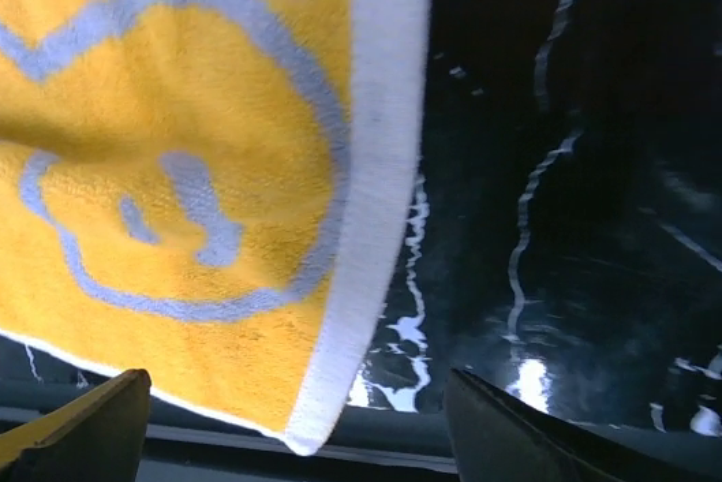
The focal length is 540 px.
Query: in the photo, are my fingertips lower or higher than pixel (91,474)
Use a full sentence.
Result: The fingertips are higher in the photo.
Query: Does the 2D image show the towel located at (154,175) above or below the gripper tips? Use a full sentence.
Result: In the 2D image, the towel located at (154,175) is above the gripper tips.
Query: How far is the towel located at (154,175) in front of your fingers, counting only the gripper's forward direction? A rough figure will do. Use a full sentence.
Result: Looking down the gripper's axis, the fingertips are behind the towel by 45 mm.
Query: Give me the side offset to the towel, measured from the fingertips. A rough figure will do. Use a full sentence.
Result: I need to move sideways to line up with the towel, and the move is 39 mm left.
